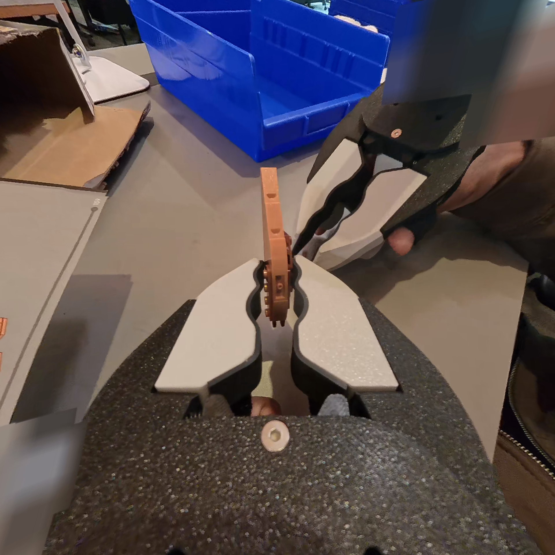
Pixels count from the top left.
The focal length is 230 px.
> I'm wondering how far the torn cardboard box seen at (69, 141) is from the spot at (450, 203). Round it.
roughly 16 in
> depth of the open booklet seen at (39, 270)
Round it.
roughly 4 in
> Which is closer to where the photo was taken from, the torn cardboard box seen at (69, 141) or the orange-brown brick assembly seen at (271, 216)?
the orange-brown brick assembly
> Compute the depth of the spot at (458, 385) in camera coordinates. Round it.
roughly 6 in
> What's the camera's distance to the blue bin seen at (270, 90)? Round it.
roughly 16 in
> Find the distance between the spot at (216, 55) and the camera. Round it.
roughly 9 in
> Give the depth of the spot at (29, 338) relative to the camera. Round it.
roughly 4 in
> What is the depth value of the grey table seen at (180, 210)? Round it.
roughly 9 in
